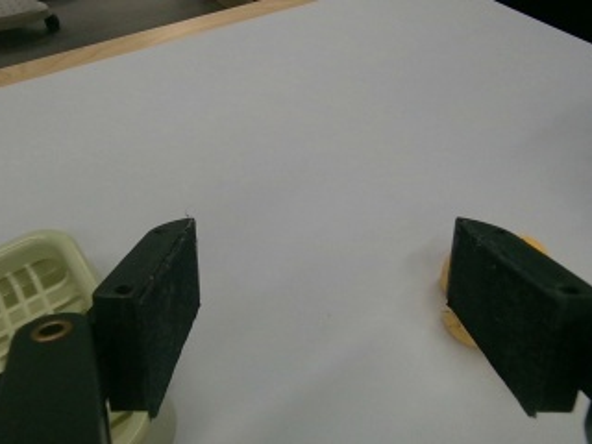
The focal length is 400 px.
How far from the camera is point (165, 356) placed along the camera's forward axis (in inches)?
3.06

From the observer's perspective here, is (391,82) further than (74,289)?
Yes

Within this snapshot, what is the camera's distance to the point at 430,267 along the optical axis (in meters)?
0.233

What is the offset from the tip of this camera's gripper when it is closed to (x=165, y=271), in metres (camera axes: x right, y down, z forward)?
(-0.031, 0.002, -0.036)

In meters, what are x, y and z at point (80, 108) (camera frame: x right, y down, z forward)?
(-0.170, -0.090, 0.310)

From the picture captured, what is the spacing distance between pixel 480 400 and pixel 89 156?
0.279 metres

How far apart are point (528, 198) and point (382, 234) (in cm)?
10.7

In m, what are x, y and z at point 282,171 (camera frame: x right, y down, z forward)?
(-0.010, -0.035, 0.276)

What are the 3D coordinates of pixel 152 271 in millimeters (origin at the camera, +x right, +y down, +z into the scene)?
(-27, 9, 75)

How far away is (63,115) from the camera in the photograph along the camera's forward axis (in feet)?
0.994

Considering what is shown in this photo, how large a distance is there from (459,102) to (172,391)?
0.304 metres

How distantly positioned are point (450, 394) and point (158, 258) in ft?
0.541

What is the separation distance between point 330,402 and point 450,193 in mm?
159

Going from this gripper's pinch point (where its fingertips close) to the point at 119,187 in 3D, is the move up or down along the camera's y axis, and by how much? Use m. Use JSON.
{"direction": "up", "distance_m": 0.030}

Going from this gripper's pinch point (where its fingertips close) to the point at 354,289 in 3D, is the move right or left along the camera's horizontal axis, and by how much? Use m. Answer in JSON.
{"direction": "right", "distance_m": 0.026}

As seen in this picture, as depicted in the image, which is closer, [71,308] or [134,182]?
[71,308]

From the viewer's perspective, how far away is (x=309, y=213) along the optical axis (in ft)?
0.833

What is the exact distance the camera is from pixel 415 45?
0.395 metres

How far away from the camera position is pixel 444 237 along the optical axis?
0.248 m

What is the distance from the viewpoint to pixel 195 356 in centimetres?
19.3

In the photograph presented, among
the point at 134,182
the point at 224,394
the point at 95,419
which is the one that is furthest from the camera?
the point at 134,182

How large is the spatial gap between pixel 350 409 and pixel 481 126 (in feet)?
0.793

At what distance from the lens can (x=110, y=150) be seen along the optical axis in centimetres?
28.1

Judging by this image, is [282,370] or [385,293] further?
[385,293]

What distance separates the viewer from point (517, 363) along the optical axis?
0.079 m

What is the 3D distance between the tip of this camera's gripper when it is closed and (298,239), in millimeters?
127

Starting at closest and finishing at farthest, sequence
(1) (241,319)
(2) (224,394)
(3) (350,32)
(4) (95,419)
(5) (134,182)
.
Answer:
(4) (95,419)
(2) (224,394)
(1) (241,319)
(5) (134,182)
(3) (350,32)
